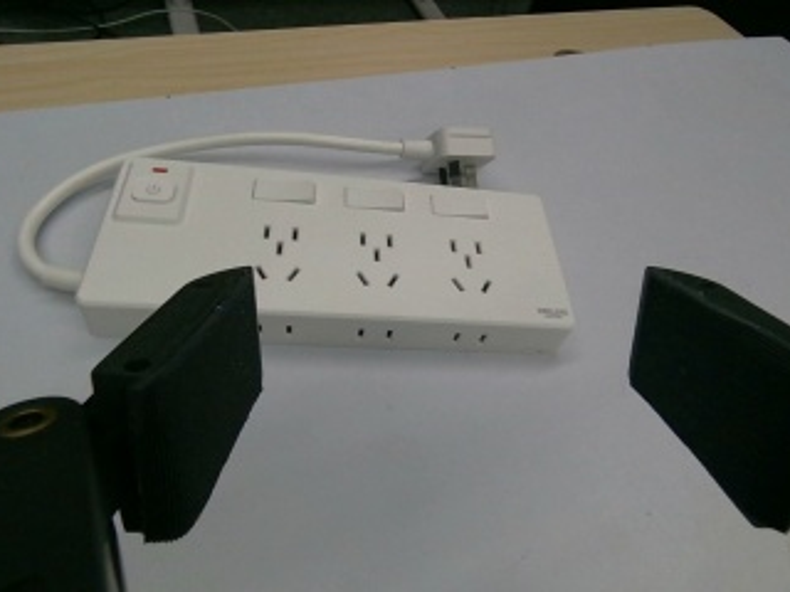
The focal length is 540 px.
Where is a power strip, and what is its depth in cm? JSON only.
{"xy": [398, 265], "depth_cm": 24.6}
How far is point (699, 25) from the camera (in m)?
0.567
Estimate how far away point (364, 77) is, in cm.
36.7
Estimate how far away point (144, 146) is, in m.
0.294
